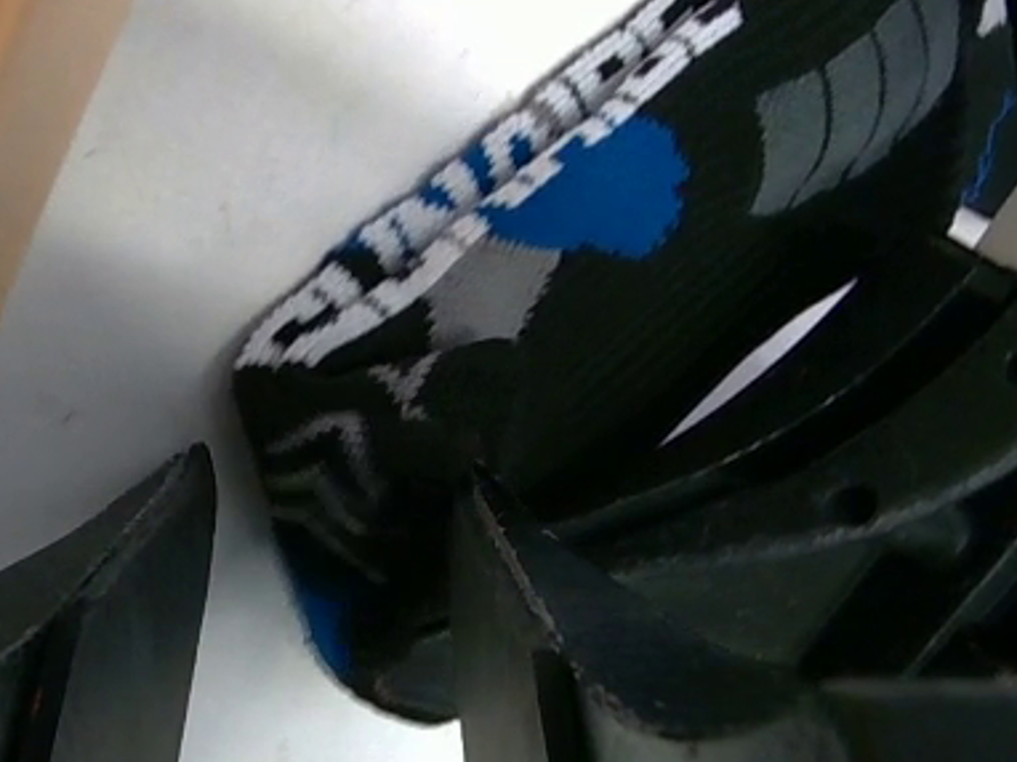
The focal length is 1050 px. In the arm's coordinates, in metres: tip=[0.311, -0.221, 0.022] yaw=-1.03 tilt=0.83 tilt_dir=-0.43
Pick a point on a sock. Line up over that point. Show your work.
Sock: at (784, 118)
Spot straight below the gripper: (320, 475)
Offset right in the picture: about 0.102 m
Offset up in the picture: about 0.038 m
Picture right, in the arm's axes = (cos(yaw), sin(yaw)) = (cos(-1.03), sin(-1.03)) = (0.515, -0.857)
Picture up, in the arm's axes = (-sin(yaw), cos(yaw)) = (0.857, 0.515)
Move = offset right * picture right + offset up * picture up = 0.102 * (0.515, -0.857) + 0.038 * (0.857, 0.515) = (0.085, -0.068) m
Target = tip + move = (0.311, -0.221) + (0.085, -0.068) = (0.396, -0.289) m
Distance to move = sqrt(0.085^2 + (-0.068)^2) = 0.109 m
Already lined up (within 0.02 m)? 0.109 >= 0.02, so no
